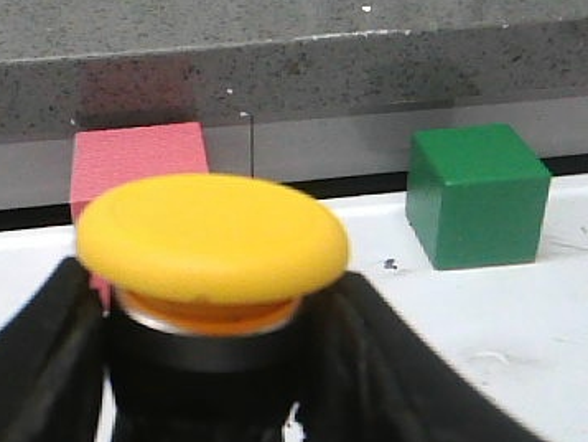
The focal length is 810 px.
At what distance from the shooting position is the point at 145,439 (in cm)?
10.9

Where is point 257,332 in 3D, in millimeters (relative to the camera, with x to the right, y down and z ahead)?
(-5, 14, 104)

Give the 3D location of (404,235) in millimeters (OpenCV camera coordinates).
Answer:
(55, 7, 412)

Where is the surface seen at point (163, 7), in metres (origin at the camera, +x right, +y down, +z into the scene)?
(-0.068, -0.112, 0.413)

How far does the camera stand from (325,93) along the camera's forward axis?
39.9 cm

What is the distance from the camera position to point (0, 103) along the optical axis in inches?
14.52

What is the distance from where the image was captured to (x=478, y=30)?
0.39 metres

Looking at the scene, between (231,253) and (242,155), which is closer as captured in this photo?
(231,253)

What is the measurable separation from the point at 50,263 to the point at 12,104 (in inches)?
3.10

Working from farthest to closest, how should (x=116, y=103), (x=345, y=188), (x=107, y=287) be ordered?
(x=345, y=188), (x=116, y=103), (x=107, y=287)

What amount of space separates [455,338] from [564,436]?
0.187ft

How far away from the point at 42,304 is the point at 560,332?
0.971 feet

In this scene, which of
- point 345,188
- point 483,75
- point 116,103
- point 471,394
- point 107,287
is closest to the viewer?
point 471,394

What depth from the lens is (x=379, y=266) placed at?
1.285ft

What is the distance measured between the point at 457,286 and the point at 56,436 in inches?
12.20

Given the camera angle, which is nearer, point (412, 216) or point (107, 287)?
point (107, 287)

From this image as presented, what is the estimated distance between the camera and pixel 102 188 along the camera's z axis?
33.3cm

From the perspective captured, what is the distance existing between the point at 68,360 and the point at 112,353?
0.02 meters

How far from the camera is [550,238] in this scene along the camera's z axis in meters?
0.41

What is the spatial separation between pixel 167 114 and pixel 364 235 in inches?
4.54

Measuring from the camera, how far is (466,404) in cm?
8.6

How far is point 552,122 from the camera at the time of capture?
435mm
